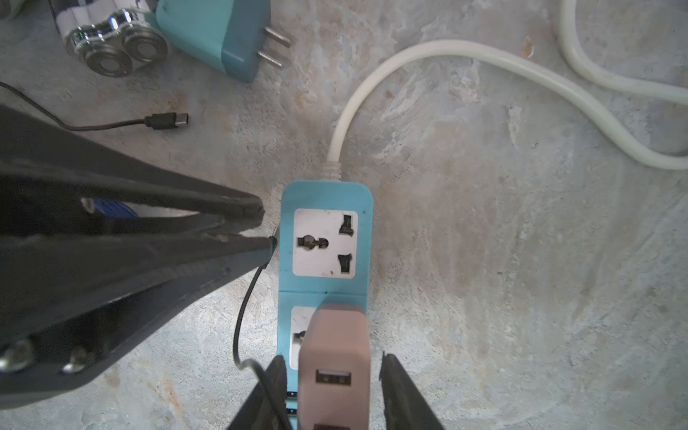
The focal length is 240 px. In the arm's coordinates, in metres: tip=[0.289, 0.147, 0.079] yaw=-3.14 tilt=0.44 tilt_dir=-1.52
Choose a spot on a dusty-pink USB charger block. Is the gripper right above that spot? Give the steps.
Dusty-pink USB charger block: pixel (335, 342)
Going straight down, the gripper lands at: (334, 365)
Gap right in the picture ~ 0.000 m
Gap up in the picture ~ 0.013 m
Picture right, in the arm's axes = (cos(yaw), sin(yaw)) = (cos(-3.14), sin(-3.14)) = (-1.000, -0.002)
Picture up, in the arm's axes = (-sin(yaw), cos(yaw)) = (0.002, -1.000)
Move = gap right * picture right + gap up * picture up = 0.000 * (-1.000, -0.002) + 0.013 * (0.002, -1.000) = (0.000, -0.013) m
Goal = tip + move = (0.289, 0.147) + (0.000, -0.013) = (0.289, 0.134) m
Distance to move = sqrt(0.000**2 + (-0.013)**2) = 0.013 m
Lined up (within 0.02 m)? 0.013 < 0.02, so yes
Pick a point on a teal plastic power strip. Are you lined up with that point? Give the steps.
Teal plastic power strip: pixel (325, 197)
Going straight down, the gripper lands at: (334, 365)
Gap right in the picture ~ -0.006 m
Gap up in the picture ~ 0.064 m
Picture right, in the arm's axes = (cos(yaw), sin(yaw)) = (cos(-3.14), sin(-3.14)) = (-1.000, -0.002)
Picture up, in the arm's axes = (-sin(yaw), cos(yaw)) = (0.002, -1.000)
Move = gap right * picture right + gap up * picture up = -0.006 * (-1.000, -0.002) + 0.064 * (0.002, -1.000) = (0.006, -0.064) m
Goal = tip + move = (0.289, 0.147) + (0.006, -0.064) = (0.295, 0.083) m
Distance to move = sqrt(0.006**2 + (-0.064)**2) = 0.064 m
Lined up (within 0.02 m)? 0.064 >= 0.02, so no
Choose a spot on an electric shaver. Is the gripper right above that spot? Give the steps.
Electric shaver: pixel (108, 52)
Going straight down, the gripper lands at: (334, 365)
Gap right in the picture ~ -0.125 m
Gap up in the picture ~ 0.138 m
Picture right, in the arm's axes = (cos(yaw), sin(yaw)) = (cos(-3.14), sin(-3.14)) = (-1.000, -0.002)
Picture up, in the arm's axes = (-sin(yaw), cos(yaw)) = (0.002, -1.000)
Move = gap right * picture right + gap up * picture up = -0.125 * (-1.000, -0.002) + 0.138 * (0.002, -1.000) = (0.125, -0.138) m
Goal = tip + move = (0.289, 0.147) + (0.125, -0.138) = (0.414, 0.009) m
Distance to move = sqrt(0.125**2 + (-0.138)**2) = 0.186 m
Lined up (within 0.02 m)? 0.186 >= 0.02, so no
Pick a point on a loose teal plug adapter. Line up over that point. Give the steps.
Loose teal plug adapter: pixel (219, 33)
Going straight down, the gripper lands at: (334, 365)
Gap right in the picture ~ -0.061 m
Gap up in the picture ~ 0.142 m
Picture right, in the arm's axes = (cos(yaw), sin(yaw)) = (cos(-3.14), sin(-3.14)) = (-1.000, -0.002)
Picture up, in the arm's axes = (-sin(yaw), cos(yaw)) = (0.002, -1.000)
Move = gap right * picture right + gap up * picture up = -0.061 * (-1.000, -0.002) + 0.142 * (0.002, -1.000) = (0.061, -0.142) m
Goal = tip + move = (0.289, 0.147) + (0.061, -0.142) = (0.350, 0.005) m
Distance to move = sqrt(0.061**2 + (-0.142)**2) = 0.155 m
Lined up before moving (within 0.02 m)? 0.155 >= 0.02, so no
